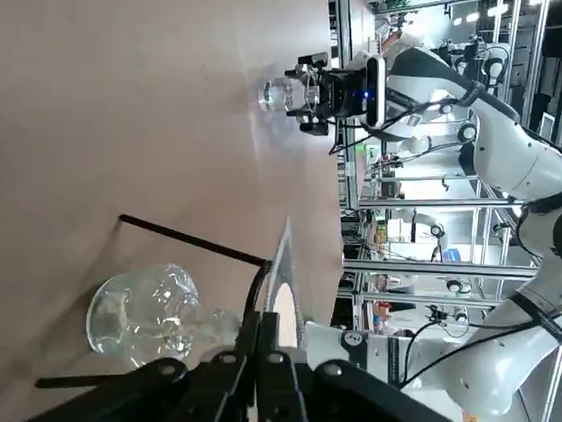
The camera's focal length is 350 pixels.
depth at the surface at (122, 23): 266 millimeters.
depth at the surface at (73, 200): 225 millimeters.
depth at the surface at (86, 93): 234 millimeters.
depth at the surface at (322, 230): 1031 millimeters.
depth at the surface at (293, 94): 535 millimeters.
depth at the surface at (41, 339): 203 millimeters.
